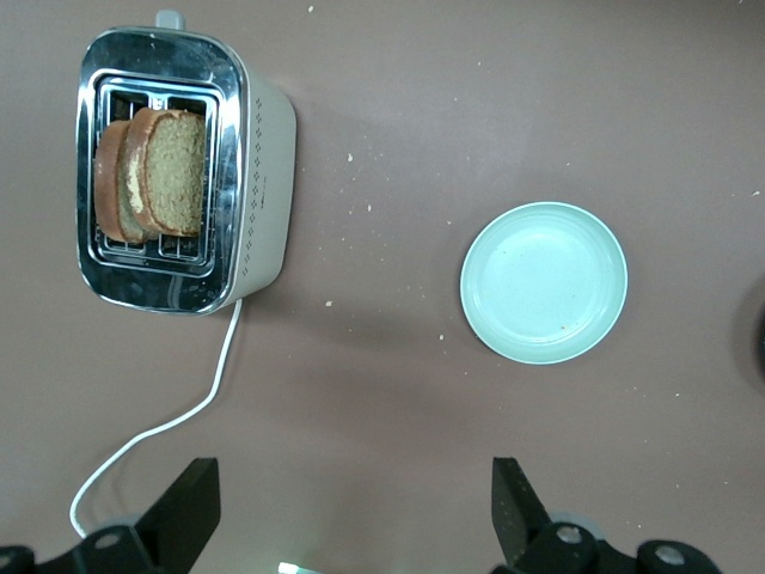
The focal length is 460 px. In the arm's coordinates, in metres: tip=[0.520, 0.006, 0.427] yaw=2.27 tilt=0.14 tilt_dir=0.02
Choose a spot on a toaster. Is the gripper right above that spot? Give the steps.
Toaster: at (163, 66)
Where the gripper would land: (407, 275)
Error right in the image ≈ -0.197 m
Error up in the image ≈ 0.209 m
Image right, in the arm's axes = (cos(yaw), sin(yaw)) = (cos(2.27), sin(2.27)) = (-0.644, 0.765)
Image up, in the arm's axes = (-sin(yaw), cos(yaw)) = (-0.765, -0.644)
Move = error right × image right + error up × image up = -0.197 × (-0.644, 0.765) + 0.209 × (-0.765, -0.644) = (-0.033, -0.285) m
New position = tip + move = (0.520, 0.006) + (-0.033, -0.285) = (0.487, -0.279) m
Length of the move = √((-0.033)² + (-0.285)²) = 0.287 m
Lined up (within 0.02 m)? 0.287 ≥ 0.02, so no
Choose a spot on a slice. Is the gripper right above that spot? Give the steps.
Slice: at (165, 138)
Where the gripper would land: (407, 275)
Error right in the image ≈ -0.187 m
Error up in the image ≈ 0.147 m
Image right, in the arm's axes = (cos(yaw), sin(yaw)) = (cos(2.27), sin(2.27)) = (-0.644, 0.765)
Image up, in the arm's axes = (-sin(yaw), cos(yaw)) = (-0.765, -0.644)
Move = error right × image right + error up × image up = -0.187 × (-0.644, 0.765) + 0.147 × (-0.765, -0.644) = (0.008, -0.238) m
New position = tip + move = (0.520, 0.006) + (0.008, -0.238) = (0.528, -0.232) m
Length of the move = √(0.008² + (-0.238)²) = 0.238 m
Lined up (within 0.02 m)? 0.238 ≥ 0.02, so no
